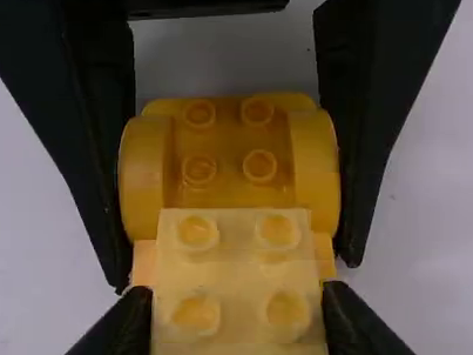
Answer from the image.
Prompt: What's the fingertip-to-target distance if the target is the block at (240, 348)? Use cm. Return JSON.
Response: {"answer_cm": 1.4}

